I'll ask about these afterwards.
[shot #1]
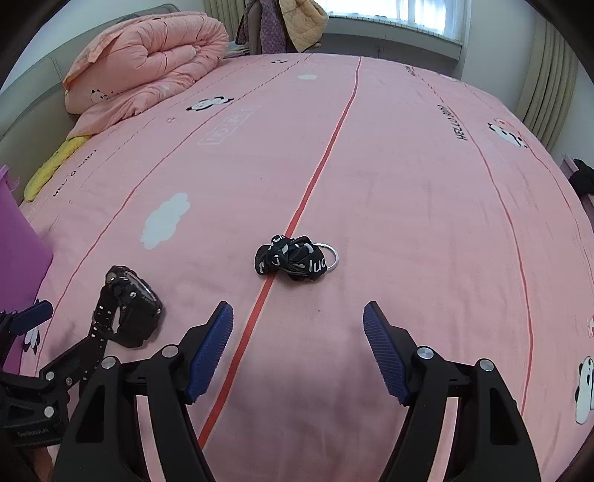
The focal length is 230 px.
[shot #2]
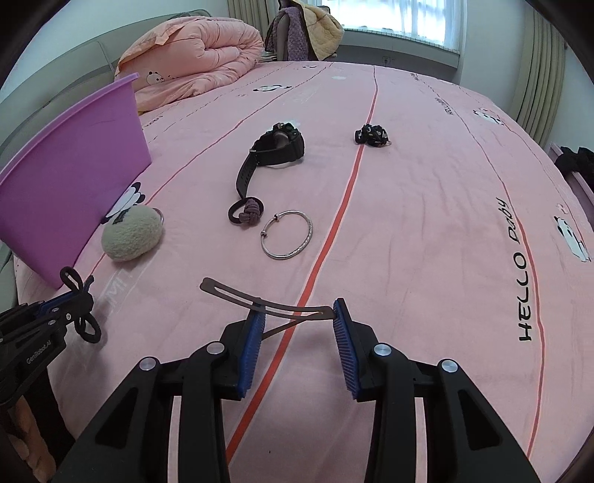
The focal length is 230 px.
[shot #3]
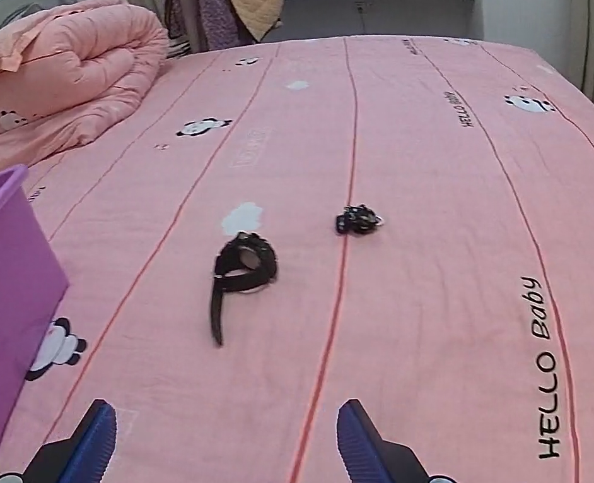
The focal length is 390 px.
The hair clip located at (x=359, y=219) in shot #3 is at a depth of 46.0 cm.
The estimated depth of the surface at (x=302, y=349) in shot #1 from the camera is 14.0 cm.
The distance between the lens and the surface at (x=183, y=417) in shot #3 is 30.6 cm.
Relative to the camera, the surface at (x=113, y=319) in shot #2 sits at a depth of 15.8 cm.
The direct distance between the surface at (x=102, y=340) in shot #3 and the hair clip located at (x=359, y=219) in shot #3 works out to 33.1 cm.
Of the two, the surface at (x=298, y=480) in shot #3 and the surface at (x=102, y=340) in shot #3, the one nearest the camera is the surface at (x=298, y=480) in shot #3.
